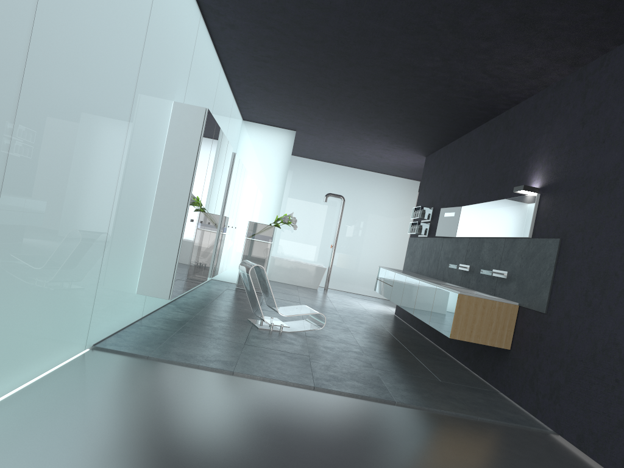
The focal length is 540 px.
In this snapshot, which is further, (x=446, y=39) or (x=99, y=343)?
(x=446, y=39)

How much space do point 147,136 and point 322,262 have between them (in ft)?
37.6

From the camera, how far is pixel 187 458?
3.06 metres

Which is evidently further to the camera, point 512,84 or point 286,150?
point 286,150

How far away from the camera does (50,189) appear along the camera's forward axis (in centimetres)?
348

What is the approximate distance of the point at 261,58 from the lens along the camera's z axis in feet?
25.7

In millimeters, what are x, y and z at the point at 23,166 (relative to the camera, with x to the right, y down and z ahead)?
(-1651, -456, 3092)

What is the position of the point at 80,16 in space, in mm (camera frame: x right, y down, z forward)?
(-1469, -1455, 3424)

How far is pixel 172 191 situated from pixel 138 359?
206cm

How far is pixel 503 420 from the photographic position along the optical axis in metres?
5.16

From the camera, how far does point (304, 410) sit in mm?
4345

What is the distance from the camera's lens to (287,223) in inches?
464

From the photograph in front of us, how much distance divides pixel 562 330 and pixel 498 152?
3.51 m

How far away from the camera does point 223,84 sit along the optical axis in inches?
357

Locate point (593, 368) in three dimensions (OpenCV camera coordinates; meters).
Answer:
(2.44, 1.06, 4.69)

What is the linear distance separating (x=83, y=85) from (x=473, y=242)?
20.3 feet

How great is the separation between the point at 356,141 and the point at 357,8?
6942 mm

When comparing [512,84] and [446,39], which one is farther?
[512,84]

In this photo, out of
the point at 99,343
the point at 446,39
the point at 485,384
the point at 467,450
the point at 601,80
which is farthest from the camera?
the point at 485,384

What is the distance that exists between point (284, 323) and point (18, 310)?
465 cm

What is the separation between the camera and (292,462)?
10.8ft

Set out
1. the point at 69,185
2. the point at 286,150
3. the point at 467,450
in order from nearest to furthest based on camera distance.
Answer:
the point at 69,185
the point at 467,450
the point at 286,150

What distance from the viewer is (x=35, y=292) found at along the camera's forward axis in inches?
140
